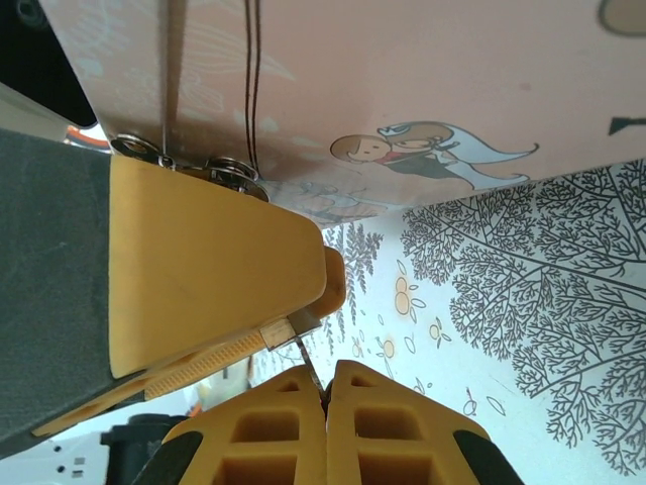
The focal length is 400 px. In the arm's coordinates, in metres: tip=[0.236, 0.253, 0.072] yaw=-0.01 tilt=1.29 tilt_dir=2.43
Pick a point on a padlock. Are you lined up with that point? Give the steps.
Padlock: pixel (279, 331)
Where the gripper would land, going straight down: (523, 374)
Offset right in the picture ≈ 0.012 m, ignoring height (the point only appears left of the landing spot because of the viewpoint)
Offset up in the picture ≈ 0.013 m
Picture right, in the arm's axes = (cos(yaw), sin(yaw)) = (cos(-0.01), sin(-0.01)) = (1.000, -0.010)
Picture up, in the arm's axes = (-sin(yaw), cos(yaw)) = (0.010, 1.000)
Move = offset right × picture right + offset up × picture up = 0.012 × (1.000, -0.010) + 0.013 × (0.010, 1.000) = (0.012, 0.013) m
Goal = tip + move = (0.236, 0.253) + (0.012, 0.013) = (0.248, 0.266) m
Length of the move = √(0.012² + 0.013²) = 0.018 m
Lined up (within 0.02 m)? 0.018 < 0.02, so yes
